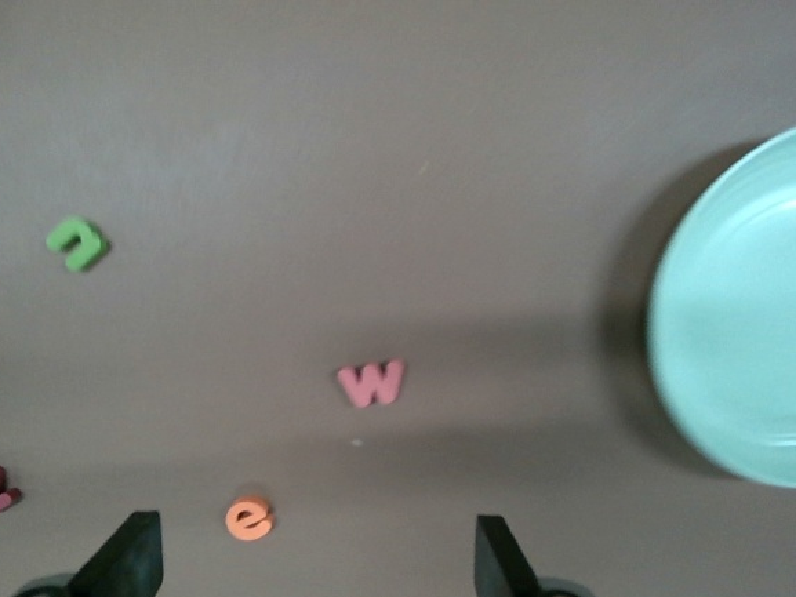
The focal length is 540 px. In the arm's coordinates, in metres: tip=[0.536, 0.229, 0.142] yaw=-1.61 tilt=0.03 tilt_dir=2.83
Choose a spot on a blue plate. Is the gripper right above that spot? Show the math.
Blue plate: pixel (720, 334)
Where the gripper would land: (338, 399)
Gap right in the picture ~ 0.216 m
Gap up in the picture ~ 0.037 m
Picture right, in the arm's axes = (cos(yaw), sin(yaw)) = (cos(-1.61), sin(-1.61)) = (-0.039, -0.999)
Picture up, in the arm's axes = (-sin(yaw), cos(yaw)) = (0.999, -0.039)
Move = gap right * picture right + gap up * picture up = 0.216 * (-0.039, -0.999) + 0.037 * (0.999, -0.039) = (0.029, -0.217) m
Target = tip + move = (0.536, 0.229) + (0.029, -0.217) = (0.565, 0.012) m
Length of the move = sqrt(0.029**2 + (-0.217)**2) = 0.219 m
Lined up (within 0.02 m)? 0.219 >= 0.02, so no
